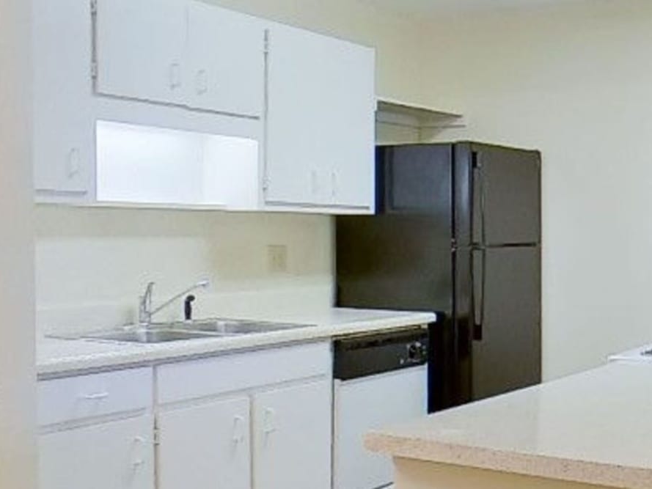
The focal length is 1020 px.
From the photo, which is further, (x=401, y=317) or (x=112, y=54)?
(x=401, y=317)

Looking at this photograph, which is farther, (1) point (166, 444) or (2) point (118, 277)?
(2) point (118, 277)

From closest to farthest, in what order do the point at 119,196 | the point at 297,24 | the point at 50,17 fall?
the point at 50,17, the point at 119,196, the point at 297,24

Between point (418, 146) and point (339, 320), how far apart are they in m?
1.00

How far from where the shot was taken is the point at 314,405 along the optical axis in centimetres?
409

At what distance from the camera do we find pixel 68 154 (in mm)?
3374

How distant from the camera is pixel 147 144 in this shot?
415 centimetres

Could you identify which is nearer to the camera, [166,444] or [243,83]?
[166,444]

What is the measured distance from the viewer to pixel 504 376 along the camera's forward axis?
16.7 feet

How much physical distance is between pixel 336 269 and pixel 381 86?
1053 millimetres

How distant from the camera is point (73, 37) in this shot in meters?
3.37

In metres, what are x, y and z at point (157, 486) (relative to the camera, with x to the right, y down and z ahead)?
(-0.55, 0.79, 3.34)

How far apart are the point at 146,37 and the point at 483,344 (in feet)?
7.28

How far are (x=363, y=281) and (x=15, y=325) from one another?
2.57 m

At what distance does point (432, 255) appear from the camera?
4.83 metres

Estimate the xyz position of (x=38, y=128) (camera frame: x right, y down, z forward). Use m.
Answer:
(-0.92, -0.37, 3.27)

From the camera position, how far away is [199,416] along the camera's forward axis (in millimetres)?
3499

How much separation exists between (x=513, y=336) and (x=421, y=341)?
2.25 ft

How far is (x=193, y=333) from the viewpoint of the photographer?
13.2ft

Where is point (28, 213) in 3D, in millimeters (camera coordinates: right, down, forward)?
(-809, -84, 2778)

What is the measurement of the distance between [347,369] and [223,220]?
894 mm

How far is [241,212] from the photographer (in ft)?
15.2

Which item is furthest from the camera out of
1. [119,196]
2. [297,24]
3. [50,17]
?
[297,24]
